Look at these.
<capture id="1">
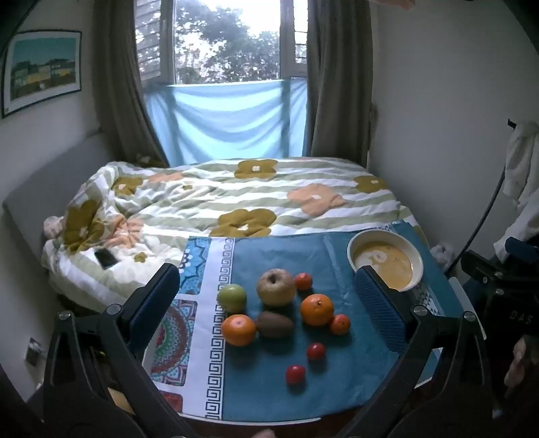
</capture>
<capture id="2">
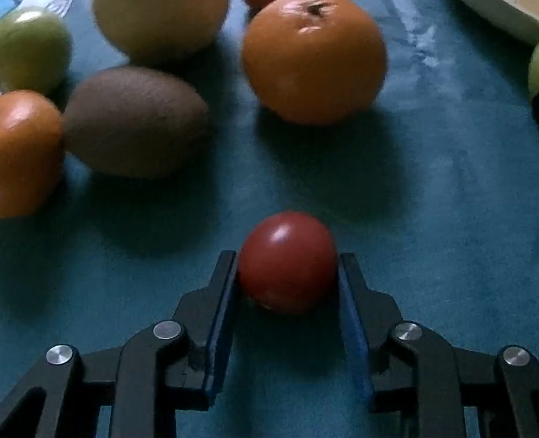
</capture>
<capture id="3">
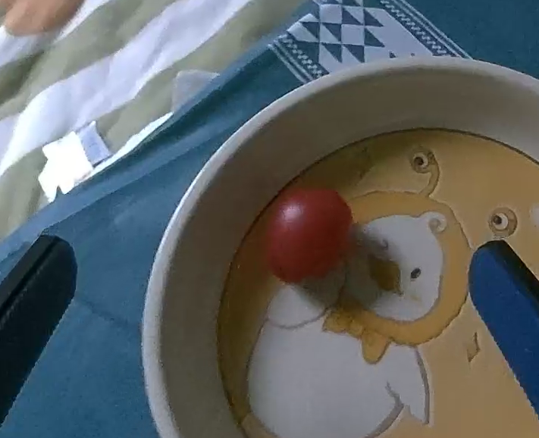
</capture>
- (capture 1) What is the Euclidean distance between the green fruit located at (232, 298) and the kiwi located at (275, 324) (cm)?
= 8.9
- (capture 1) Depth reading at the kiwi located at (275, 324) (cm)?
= 30.4
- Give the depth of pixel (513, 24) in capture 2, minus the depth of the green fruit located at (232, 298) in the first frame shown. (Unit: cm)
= -18.5
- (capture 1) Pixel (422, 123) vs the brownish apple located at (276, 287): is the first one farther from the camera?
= yes
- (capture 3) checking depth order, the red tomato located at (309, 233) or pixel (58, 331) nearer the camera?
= red tomato located at (309, 233)
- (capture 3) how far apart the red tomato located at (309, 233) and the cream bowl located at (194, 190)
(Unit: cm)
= 4.1
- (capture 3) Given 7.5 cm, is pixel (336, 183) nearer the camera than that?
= no
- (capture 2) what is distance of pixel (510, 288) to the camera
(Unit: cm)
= 12.1
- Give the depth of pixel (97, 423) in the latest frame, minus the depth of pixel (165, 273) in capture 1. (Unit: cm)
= 7.8
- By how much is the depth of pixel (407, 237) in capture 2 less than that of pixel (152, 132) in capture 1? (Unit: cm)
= 129.4
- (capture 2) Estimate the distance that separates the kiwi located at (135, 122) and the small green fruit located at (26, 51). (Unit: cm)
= 8.7
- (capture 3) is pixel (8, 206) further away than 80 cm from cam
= no
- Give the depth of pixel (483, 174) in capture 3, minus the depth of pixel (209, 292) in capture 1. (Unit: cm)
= -20.9
